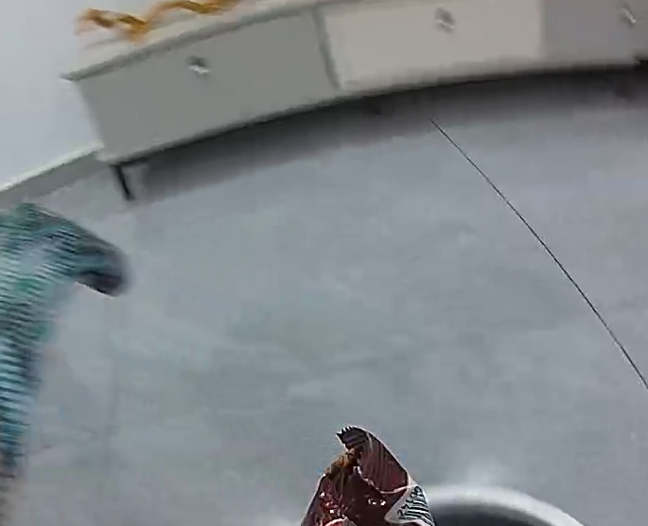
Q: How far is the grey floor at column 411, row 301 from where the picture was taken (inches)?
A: About 38.0 in.
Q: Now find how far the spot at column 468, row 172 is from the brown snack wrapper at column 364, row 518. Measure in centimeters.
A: About 126.3 cm.
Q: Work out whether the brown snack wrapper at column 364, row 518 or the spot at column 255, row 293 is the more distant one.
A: The spot at column 255, row 293.
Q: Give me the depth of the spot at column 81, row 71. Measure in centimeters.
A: About 136.3 cm.
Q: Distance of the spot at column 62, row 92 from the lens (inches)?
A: About 65.3 in.
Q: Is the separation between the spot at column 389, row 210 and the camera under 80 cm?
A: Nope.
